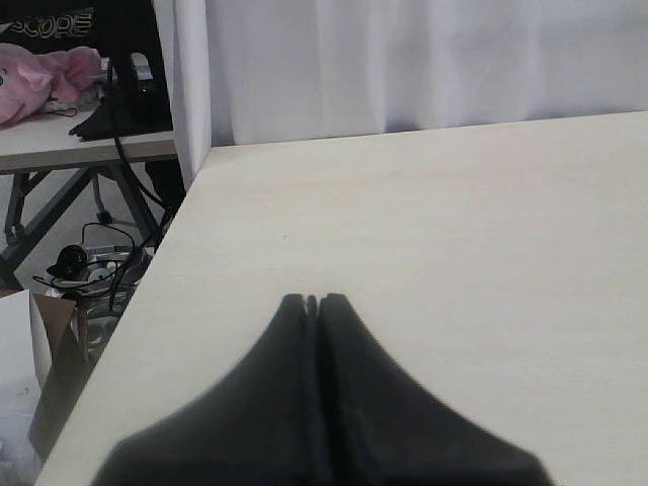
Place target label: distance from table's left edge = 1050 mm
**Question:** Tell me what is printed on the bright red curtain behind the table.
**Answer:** The curtain behind the table is white, not bright red, and no print is visible on it.

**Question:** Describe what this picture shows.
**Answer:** A gripper's dark fingers reach over a bare, light-coloured tabletop, with a curtain behind it and a second table holding a plush toy and other items at the upper left.

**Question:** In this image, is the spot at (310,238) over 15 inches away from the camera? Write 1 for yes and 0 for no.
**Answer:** 1

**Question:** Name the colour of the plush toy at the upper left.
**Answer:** The plush toy is pink.

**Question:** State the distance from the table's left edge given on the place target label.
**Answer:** The label gives 1050 mm.

